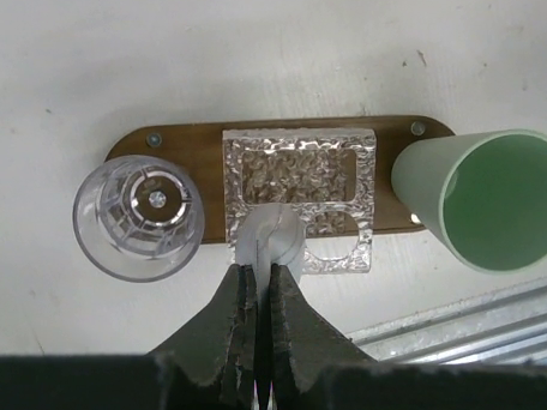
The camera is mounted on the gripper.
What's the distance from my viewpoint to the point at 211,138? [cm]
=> 38.2 cm
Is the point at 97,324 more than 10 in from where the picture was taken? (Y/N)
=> Y
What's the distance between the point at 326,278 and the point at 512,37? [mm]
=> 267 mm
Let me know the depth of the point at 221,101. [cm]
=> 40.1 cm
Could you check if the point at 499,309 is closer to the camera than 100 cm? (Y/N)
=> Y
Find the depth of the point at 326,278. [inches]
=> 17.3 in
